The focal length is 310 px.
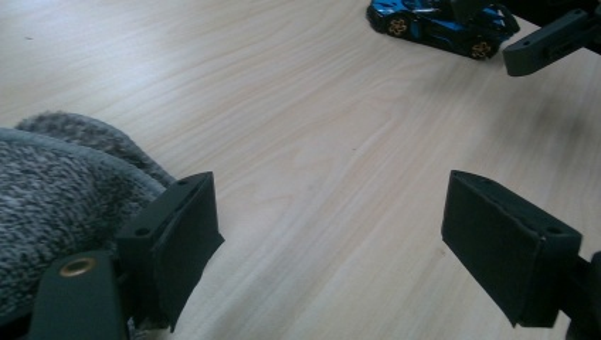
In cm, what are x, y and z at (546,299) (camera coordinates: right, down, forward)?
(5.3, 2.8, 6.6)

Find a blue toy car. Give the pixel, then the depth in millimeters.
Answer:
(433, 21), 304 millimeters

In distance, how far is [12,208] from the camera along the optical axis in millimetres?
103

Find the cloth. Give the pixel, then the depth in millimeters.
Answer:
[64,191], 114 millimeters

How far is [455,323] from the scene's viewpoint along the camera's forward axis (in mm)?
158

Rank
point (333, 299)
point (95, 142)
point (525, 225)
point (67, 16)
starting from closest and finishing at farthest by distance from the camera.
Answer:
1. point (525, 225)
2. point (95, 142)
3. point (333, 299)
4. point (67, 16)

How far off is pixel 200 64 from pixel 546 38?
0.760 ft

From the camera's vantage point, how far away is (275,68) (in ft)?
0.844

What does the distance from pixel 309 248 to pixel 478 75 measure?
259mm

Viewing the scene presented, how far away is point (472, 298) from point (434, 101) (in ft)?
0.545

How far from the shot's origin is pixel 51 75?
21.1cm

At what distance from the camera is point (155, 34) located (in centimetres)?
25.7

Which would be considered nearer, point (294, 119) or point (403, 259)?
point (403, 259)

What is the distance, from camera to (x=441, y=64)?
30.5 cm

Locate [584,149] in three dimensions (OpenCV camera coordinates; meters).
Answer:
(0.245, -0.018, 0.264)

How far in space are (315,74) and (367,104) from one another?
52mm

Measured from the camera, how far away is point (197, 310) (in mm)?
142

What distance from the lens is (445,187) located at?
0.211m

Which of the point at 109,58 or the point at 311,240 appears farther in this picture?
the point at 109,58
